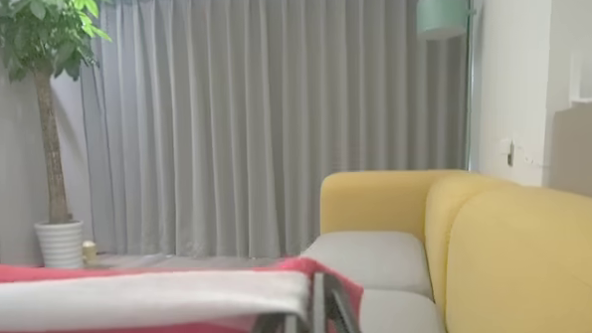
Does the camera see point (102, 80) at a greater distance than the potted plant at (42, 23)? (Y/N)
Y
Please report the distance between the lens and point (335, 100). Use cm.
The depth is 373.3 centimetres.
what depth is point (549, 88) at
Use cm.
Estimated at 159.1 centimetres.
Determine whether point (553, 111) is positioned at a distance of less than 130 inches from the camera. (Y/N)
Y
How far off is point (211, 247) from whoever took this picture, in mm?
3927 millimetres from the camera.
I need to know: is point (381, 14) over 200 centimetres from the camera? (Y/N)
Y
